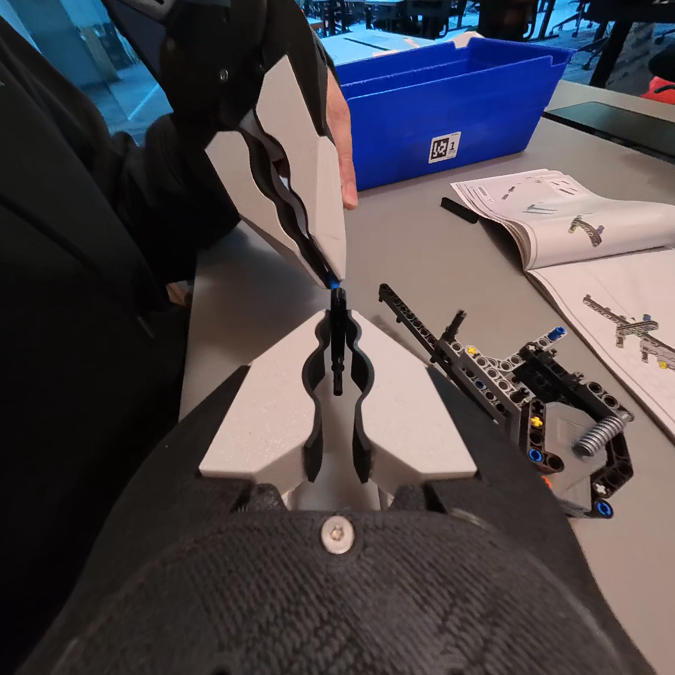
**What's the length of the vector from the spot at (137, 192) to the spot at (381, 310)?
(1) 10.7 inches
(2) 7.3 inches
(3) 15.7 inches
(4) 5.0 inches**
(1) 10.7 inches

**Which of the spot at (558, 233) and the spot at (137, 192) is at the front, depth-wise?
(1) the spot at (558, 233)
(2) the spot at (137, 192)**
(1) the spot at (558, 233)

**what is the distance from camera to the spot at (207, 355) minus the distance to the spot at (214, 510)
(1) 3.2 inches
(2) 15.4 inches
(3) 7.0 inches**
(3) 7.0 inches

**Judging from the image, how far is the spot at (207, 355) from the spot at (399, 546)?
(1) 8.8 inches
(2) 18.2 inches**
(1) 8.8 inches

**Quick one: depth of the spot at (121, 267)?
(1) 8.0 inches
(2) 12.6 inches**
(1) 8.0 inches

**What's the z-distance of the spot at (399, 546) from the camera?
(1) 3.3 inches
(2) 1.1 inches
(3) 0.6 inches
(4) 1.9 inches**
(4) 1.9 inches

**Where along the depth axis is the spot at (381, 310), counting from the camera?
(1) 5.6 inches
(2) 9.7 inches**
(2) 9.7 inches

